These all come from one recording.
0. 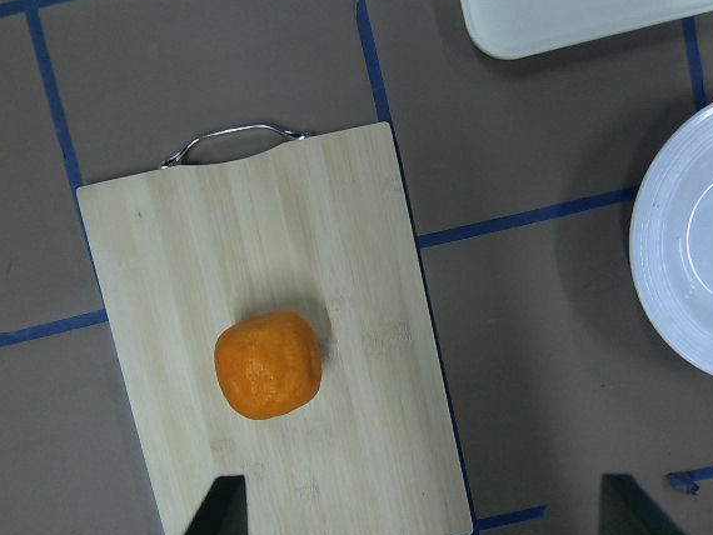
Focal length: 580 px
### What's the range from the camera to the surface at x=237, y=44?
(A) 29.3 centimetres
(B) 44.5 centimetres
(B)

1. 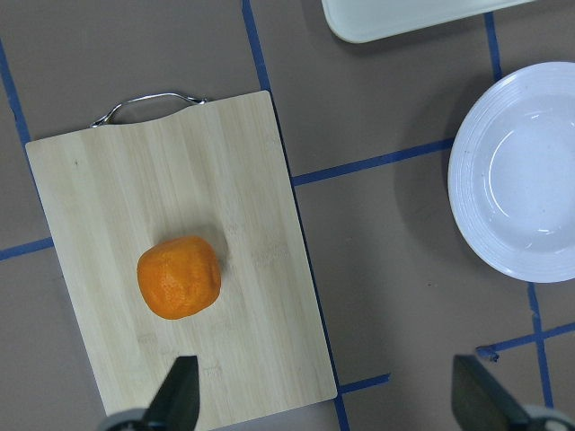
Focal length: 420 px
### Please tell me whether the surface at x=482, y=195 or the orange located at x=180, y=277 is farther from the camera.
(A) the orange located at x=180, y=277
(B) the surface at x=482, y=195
(B)

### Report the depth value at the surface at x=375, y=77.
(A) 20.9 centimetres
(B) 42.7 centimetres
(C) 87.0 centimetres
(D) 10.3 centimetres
(B)

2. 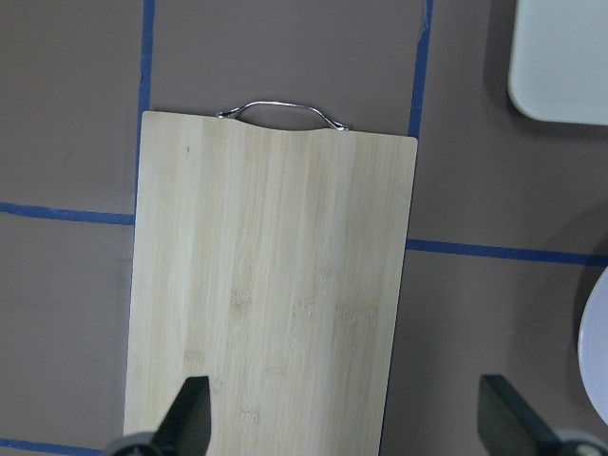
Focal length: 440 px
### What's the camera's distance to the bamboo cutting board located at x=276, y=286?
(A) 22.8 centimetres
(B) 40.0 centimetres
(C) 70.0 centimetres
(B)

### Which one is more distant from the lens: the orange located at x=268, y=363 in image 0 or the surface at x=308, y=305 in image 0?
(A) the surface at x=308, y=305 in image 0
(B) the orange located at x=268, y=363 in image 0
(A)

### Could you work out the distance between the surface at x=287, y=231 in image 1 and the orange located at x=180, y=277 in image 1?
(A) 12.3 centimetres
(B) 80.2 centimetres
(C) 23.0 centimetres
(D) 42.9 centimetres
(A)

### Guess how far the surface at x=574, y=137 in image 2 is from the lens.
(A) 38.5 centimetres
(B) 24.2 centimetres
(A)

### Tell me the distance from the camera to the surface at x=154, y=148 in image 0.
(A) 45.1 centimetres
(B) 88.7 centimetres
(A)

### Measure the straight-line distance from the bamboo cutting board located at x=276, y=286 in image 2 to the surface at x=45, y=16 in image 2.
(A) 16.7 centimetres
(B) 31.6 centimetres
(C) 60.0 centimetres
(B)

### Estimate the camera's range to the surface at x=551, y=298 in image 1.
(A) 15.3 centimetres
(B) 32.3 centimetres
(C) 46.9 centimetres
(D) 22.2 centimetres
(C)

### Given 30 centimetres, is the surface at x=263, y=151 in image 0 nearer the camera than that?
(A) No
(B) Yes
(A)

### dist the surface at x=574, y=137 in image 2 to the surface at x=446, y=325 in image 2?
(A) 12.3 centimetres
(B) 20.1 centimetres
(B)

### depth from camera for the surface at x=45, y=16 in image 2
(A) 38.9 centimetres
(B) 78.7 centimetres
(A)

